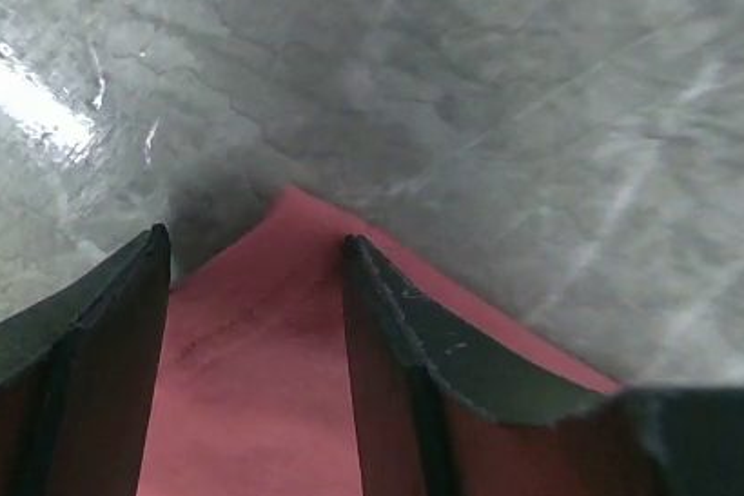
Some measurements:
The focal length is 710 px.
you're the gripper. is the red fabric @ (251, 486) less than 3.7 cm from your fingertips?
no
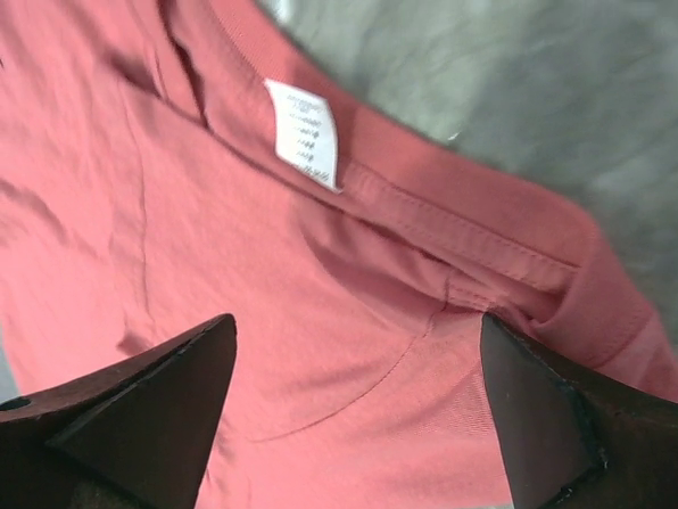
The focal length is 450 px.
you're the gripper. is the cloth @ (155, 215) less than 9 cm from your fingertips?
no
